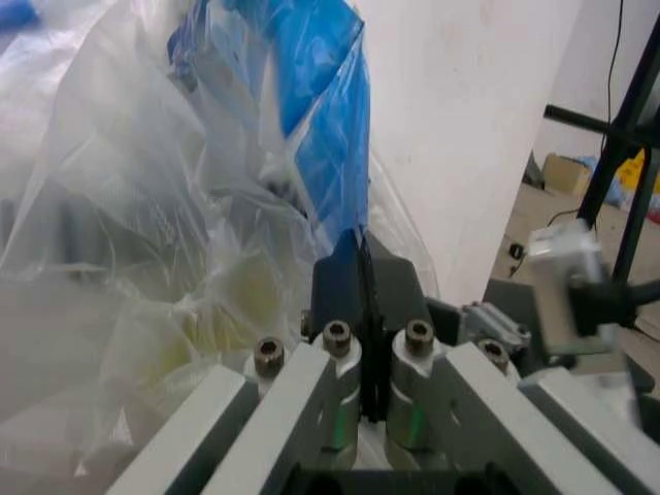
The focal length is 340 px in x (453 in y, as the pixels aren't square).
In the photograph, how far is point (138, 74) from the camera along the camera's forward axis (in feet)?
0.691

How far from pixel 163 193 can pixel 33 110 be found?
7.3 centimetres

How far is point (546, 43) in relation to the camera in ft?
1.548

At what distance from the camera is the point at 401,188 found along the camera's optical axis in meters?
0.425

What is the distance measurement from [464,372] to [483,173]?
485mm

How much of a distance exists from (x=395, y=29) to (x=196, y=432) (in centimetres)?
35.8

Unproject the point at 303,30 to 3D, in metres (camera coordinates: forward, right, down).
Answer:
(0.134, -0.010, -0.066)

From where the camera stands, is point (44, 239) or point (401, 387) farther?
point (44, 239)

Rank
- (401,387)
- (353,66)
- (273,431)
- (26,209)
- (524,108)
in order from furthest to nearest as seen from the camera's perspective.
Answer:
1. (524,108)
2. (26,209)
3. (353,66)
4. (401,387)
5. (273,431)

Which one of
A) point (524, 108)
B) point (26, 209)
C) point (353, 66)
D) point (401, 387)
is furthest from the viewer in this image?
point (524, 108)

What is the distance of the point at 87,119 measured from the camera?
0.200m

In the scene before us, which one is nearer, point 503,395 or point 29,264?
point 503,395

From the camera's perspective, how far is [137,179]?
0.221 m

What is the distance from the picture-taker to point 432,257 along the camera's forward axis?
50.4 cm

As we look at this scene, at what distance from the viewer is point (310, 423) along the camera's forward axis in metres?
0.072

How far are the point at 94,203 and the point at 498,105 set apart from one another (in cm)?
48.0

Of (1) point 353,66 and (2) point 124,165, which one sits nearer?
(1) point 353,66

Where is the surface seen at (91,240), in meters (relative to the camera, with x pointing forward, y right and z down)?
(0.216, -0.152, -0.005)

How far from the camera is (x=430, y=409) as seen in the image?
8.3cm

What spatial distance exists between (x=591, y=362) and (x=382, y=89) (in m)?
0.273

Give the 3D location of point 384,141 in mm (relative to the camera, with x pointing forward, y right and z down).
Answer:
(388, 65, -94)

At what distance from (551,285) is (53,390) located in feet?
0.996

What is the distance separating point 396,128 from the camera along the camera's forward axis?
39.0 cm
